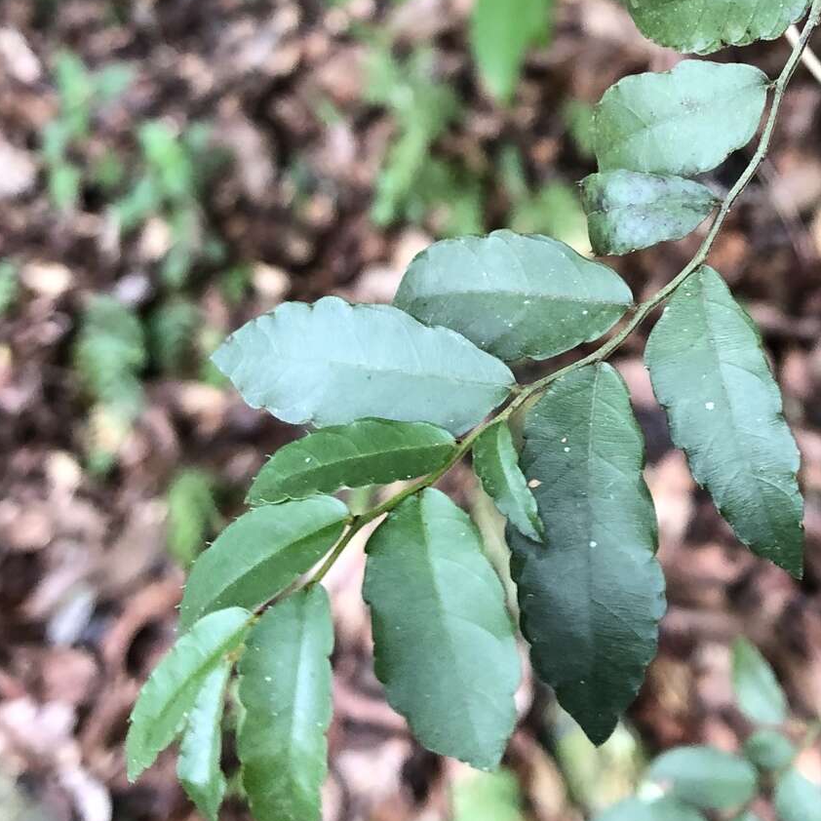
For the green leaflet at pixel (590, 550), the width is 21 millimeters.
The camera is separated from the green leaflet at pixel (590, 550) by 215 millimeters.
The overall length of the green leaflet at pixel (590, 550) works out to 53 millimeters.
